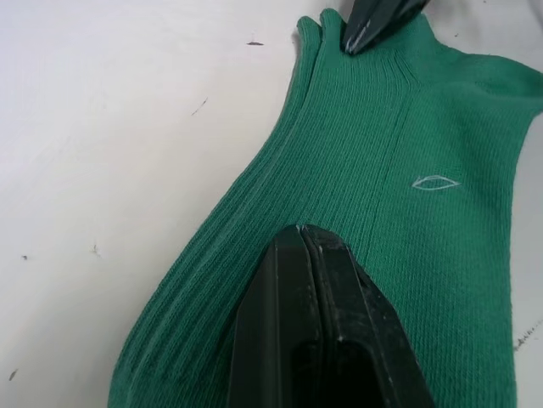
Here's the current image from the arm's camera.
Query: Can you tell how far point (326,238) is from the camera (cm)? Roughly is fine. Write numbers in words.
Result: Eight centimetres.
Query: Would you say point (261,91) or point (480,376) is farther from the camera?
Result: Point (261,91).
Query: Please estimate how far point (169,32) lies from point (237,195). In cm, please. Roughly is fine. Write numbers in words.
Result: Ten centimetres.
